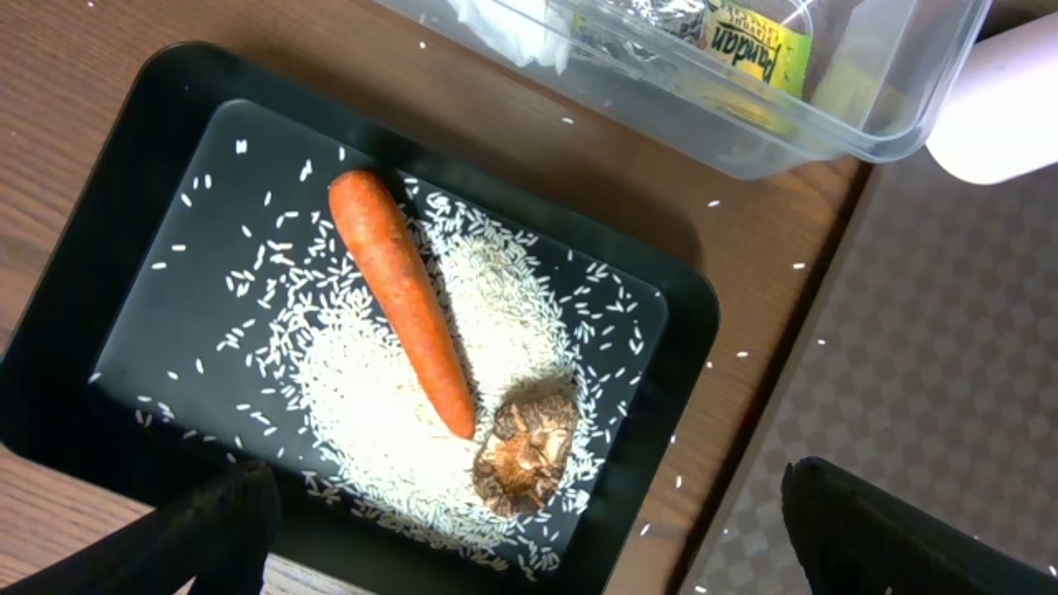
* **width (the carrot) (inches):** 0.9
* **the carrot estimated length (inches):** 5.3
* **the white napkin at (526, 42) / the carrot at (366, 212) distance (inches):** 4.2
